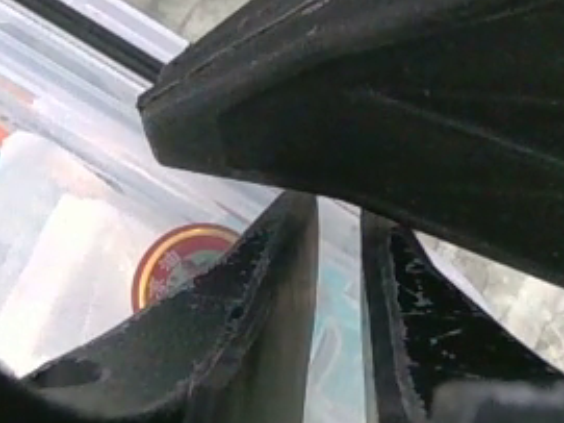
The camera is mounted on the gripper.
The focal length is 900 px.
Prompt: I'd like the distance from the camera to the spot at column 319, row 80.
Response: 10.6 cm

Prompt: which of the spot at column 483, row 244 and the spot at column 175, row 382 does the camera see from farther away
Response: the spot at column 483, row 244

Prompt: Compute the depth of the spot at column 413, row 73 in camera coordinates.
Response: 10.3 cm

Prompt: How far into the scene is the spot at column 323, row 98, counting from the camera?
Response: 10.9 cm

